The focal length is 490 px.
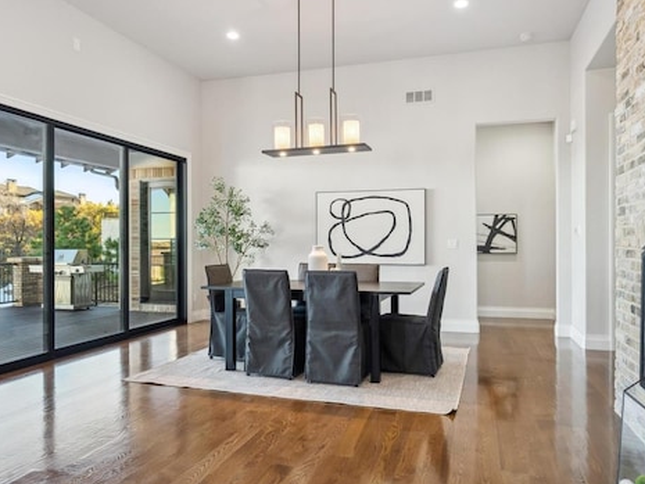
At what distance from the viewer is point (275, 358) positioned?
4083mm

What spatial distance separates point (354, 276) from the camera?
370 centimetres

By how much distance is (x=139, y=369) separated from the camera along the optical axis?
4.42 metres

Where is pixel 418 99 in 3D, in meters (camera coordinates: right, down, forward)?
(1.27, -1.89, 6.43)

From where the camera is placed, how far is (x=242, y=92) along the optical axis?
23.7ft

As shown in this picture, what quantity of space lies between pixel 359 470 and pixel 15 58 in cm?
451

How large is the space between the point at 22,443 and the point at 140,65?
15.4ft

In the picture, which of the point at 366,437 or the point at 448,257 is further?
the point at 448,257

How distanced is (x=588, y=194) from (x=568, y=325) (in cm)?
167

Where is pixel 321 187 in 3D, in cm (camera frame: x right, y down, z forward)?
(-2, -76, 683)

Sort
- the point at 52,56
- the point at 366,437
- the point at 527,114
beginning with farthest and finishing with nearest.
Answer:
the point at 527,114 → the point at 52,56 → the point at 366,437

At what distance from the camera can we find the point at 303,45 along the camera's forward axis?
19.7 ft

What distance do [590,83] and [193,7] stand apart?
13.8ft

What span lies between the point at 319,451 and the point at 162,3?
179 inches

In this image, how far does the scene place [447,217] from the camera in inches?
249

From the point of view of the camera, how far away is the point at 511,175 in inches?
287

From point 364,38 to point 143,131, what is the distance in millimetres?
2948

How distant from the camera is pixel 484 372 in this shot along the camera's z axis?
13.9 ft

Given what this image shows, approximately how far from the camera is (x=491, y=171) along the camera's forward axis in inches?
290

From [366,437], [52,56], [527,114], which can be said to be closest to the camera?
[366,437]

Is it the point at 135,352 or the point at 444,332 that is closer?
the point at 135,352

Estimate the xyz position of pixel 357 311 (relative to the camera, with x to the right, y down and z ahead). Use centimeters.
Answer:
(27, 54, 378)
